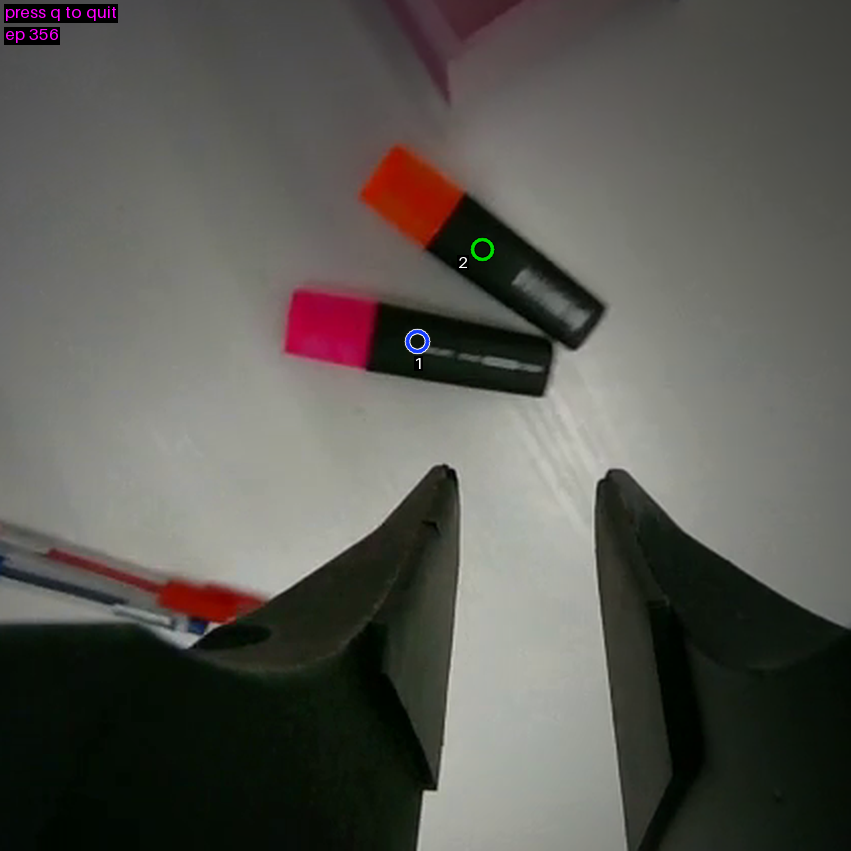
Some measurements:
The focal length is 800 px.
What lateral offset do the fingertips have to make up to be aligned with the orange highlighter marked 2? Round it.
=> left: 2 centimetres
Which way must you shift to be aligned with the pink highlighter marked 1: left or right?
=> left
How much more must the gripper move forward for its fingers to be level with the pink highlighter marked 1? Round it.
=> 13 centimetres
